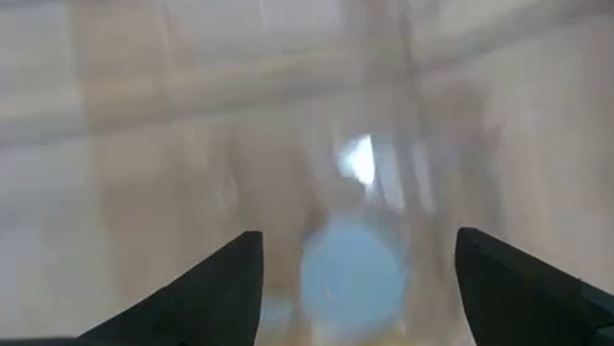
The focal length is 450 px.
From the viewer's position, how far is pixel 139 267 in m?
0.17

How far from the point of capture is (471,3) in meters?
0.18

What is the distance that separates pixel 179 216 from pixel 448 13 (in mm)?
137

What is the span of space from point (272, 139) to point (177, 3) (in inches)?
2.62

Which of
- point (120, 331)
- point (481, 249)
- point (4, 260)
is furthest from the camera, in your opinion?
point (4, 260)

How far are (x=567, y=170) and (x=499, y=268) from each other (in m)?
0.12

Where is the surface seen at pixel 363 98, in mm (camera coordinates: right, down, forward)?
(23, -30, 179)

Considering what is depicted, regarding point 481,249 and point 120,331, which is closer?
point 120,331

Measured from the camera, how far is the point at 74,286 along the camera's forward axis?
0.563ft

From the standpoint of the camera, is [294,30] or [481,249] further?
[294,30]

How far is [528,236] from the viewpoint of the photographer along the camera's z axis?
7.04 inches

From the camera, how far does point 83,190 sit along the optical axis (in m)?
0.17

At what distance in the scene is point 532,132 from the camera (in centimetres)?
18.0

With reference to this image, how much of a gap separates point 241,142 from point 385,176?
5.9 centimetres

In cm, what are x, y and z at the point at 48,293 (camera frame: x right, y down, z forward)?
(-10.1, 4.7, 17.1)

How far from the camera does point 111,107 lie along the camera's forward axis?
0.17 meters

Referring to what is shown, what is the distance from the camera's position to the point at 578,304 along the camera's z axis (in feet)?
0.22

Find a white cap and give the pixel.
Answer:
(348, 283)
